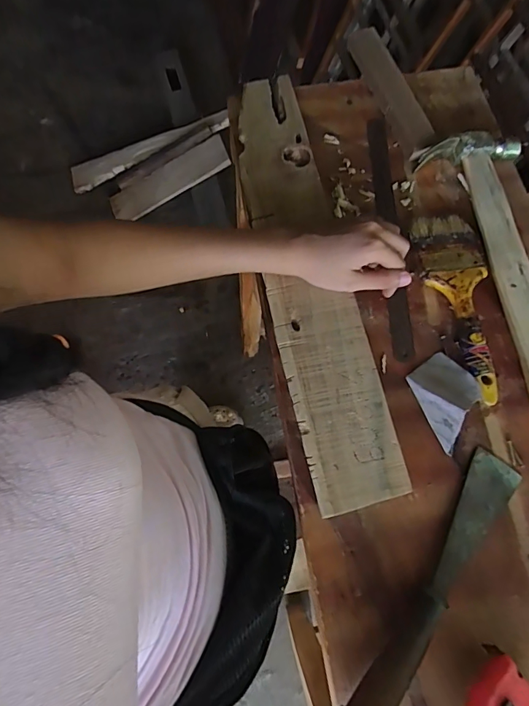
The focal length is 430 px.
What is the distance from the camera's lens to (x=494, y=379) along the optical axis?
0.419 metres

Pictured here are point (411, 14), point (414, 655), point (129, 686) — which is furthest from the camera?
point (411, 14)

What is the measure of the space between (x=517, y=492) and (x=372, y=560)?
15.0 cm

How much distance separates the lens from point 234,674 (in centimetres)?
35.1

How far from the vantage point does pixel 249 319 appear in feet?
3.467

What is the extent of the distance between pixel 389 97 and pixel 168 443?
480 mm

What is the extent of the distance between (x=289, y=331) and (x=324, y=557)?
0.674 feet

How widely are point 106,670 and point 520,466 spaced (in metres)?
0.379

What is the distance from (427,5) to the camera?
4.215ft

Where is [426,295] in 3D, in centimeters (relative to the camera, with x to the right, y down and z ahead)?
(17.2, -6.1, 45.7)

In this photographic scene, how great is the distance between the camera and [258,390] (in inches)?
52.38

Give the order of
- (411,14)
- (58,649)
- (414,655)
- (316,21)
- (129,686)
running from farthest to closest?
(316,21), (411,14), (414,655), (129,686), (58,649)

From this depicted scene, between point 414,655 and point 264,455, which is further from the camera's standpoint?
point 264,455

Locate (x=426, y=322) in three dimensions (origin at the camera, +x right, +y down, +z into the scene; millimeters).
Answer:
(168, -31, 447)

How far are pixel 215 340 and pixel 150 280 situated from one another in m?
1.010

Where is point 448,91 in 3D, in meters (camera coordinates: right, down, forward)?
(0.234, -0.332, 0.548)

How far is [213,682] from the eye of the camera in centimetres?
33.8

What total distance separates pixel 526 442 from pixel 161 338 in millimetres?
1169

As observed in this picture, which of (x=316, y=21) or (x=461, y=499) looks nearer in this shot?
(x=461, y=499)

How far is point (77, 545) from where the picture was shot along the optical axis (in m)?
0.170

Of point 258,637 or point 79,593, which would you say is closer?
point 79,593

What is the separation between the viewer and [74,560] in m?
0.168

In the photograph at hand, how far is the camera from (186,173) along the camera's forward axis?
1439mm
